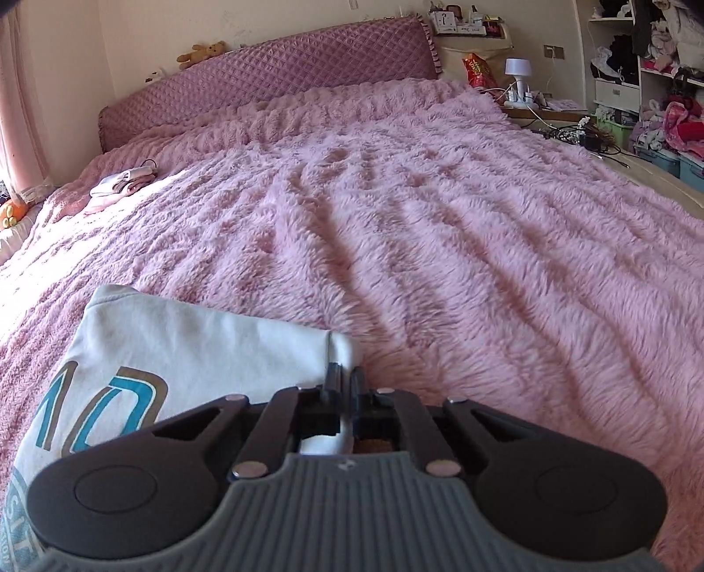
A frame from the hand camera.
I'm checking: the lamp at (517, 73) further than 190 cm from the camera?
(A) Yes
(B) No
B
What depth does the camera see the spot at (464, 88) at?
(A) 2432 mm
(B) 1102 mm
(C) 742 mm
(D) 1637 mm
B
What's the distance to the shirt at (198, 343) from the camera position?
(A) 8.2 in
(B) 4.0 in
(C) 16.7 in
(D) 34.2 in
A
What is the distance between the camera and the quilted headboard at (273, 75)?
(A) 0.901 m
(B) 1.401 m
B
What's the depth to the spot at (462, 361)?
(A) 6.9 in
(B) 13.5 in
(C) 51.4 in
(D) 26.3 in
A
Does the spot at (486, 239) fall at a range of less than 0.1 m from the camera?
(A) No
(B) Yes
A
